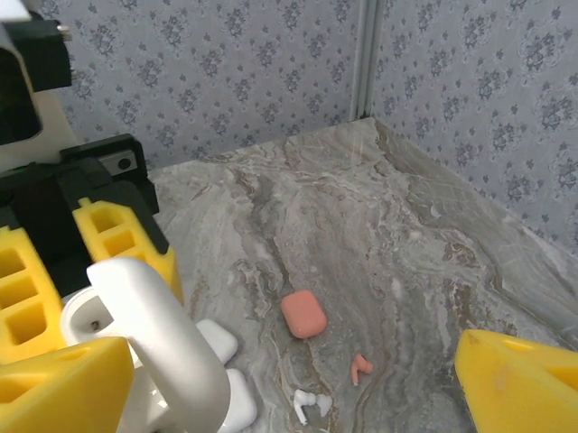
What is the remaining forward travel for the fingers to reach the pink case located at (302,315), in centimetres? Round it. 26 cm
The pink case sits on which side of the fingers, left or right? right
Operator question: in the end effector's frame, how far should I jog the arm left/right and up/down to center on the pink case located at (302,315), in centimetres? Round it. 2 cm to the right, 21 cm down
